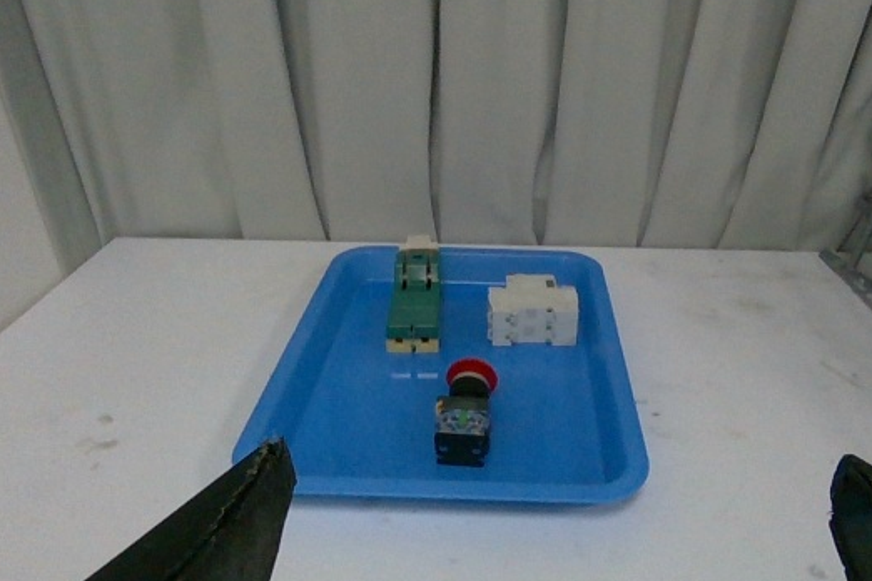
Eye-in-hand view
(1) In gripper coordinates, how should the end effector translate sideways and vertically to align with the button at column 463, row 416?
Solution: 2.7 cm to the left / 22.6 cm down
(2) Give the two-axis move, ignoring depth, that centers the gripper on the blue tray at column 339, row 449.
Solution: 11.6 cm to the left / 25.5 cm down
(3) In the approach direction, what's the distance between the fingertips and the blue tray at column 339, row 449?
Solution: 28.4 cm
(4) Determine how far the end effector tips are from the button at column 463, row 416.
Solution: 36.4 cm
